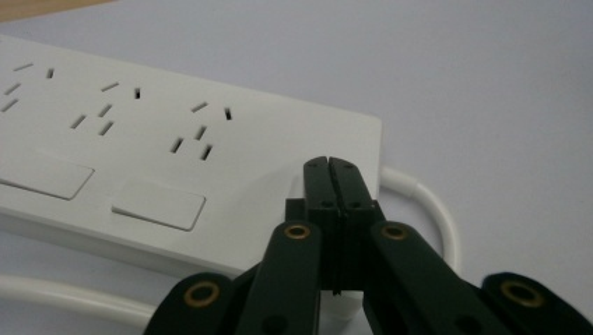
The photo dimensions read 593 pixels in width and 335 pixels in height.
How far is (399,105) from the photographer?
187 millimetres

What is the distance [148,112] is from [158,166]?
0.102 feet

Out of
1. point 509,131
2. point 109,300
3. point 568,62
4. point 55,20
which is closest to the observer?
point 109,300

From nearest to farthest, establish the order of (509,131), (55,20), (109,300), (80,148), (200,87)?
(109,300), (80,148), (200,87), (509,131), (55,20)

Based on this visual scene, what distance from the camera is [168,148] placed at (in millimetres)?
121

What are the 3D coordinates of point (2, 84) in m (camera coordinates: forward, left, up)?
(0.133, 0.130, 0.037)

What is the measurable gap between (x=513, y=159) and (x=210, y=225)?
16.6cm

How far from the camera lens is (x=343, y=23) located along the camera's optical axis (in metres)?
0.239

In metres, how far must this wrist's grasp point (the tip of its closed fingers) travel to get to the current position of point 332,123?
0.038

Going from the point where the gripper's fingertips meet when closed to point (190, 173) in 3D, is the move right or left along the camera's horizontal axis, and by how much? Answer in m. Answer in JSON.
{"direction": "left", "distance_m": 0.050}

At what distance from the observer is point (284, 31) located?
0.224 metres

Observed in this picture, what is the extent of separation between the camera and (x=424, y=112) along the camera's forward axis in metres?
0.185

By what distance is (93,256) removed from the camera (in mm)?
119

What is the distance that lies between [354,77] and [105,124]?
14.5 centimetres

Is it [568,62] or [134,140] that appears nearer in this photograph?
[134,140]

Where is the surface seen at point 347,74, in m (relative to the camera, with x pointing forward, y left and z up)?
(0.200, -0.033, 0.062)

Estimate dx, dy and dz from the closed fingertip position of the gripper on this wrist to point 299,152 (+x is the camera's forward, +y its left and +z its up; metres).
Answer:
(0.013, 0.008, 0.014)

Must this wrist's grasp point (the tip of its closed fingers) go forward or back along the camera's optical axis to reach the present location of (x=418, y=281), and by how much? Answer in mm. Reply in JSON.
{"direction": "back", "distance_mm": 57}

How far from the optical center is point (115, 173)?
11.2 centimetres

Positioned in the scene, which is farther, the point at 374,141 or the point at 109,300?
the point at 374,141

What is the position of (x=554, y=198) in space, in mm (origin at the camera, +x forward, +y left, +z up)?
(155, -132, -16)

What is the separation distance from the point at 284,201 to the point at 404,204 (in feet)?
0.217

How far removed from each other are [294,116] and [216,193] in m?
0.051

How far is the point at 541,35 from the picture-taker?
0.255 metres

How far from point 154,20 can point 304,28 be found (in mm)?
110

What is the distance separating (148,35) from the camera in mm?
208

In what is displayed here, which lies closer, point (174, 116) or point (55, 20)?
point (174, 116)
